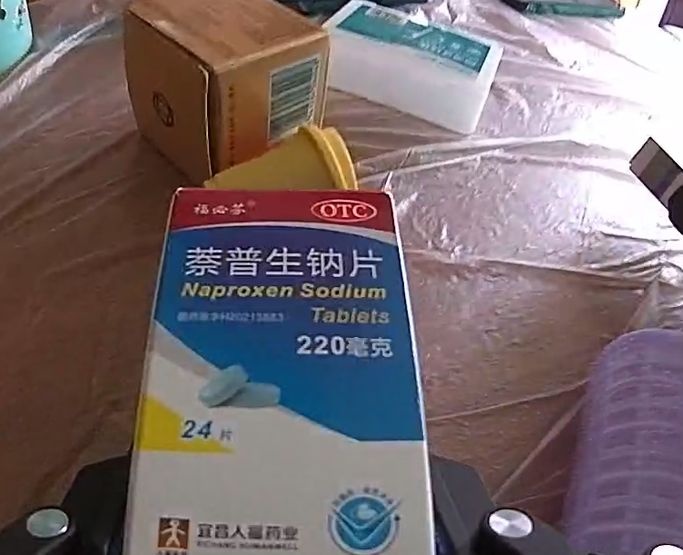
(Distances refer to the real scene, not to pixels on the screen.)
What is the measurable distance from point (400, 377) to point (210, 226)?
44mm

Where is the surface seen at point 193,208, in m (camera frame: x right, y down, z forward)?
(-0.028, -0.013, 0.103)

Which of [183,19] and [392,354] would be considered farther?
[183,19]

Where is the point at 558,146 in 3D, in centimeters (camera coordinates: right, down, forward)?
(10.1, -6.0, 23.9)

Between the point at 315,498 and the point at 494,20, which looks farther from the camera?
the point at 494,20

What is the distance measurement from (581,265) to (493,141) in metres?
0.07

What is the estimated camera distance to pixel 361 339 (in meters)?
0.09

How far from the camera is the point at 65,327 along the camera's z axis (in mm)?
145

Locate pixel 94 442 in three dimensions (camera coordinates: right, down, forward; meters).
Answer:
(-0.061, 0.042, 0.126)

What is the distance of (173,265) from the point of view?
9.5cm

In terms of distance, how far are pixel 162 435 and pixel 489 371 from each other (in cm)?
10.7

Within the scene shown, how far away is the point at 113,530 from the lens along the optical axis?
0.07 metres

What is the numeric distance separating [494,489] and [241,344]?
0.09 meters

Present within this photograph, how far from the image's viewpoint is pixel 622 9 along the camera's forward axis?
1.287 ft

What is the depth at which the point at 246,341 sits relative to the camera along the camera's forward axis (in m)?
0.09

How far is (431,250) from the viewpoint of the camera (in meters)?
0.18

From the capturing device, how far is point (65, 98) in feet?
0.69

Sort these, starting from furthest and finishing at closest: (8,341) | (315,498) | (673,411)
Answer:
(8,341) → (673,411) → (315,498)

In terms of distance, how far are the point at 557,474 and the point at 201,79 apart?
146 millimetres

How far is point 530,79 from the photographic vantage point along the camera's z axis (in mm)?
278

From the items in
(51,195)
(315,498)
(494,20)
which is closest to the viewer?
(315,498)

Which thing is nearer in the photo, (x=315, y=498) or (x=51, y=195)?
(x=315, y=498)

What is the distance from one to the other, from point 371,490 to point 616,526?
0.07m
